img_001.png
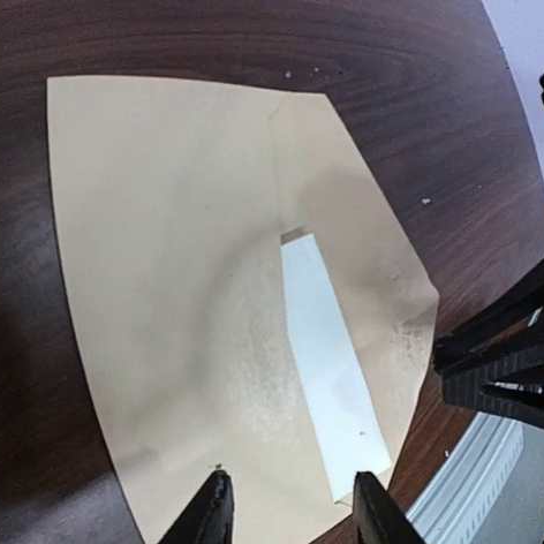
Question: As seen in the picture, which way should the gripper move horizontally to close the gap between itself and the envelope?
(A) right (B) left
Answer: (B)

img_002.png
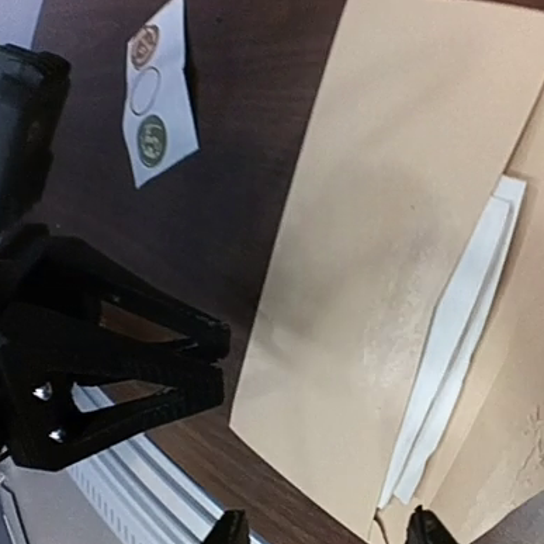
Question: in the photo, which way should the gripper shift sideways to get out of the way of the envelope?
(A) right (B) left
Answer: (B)

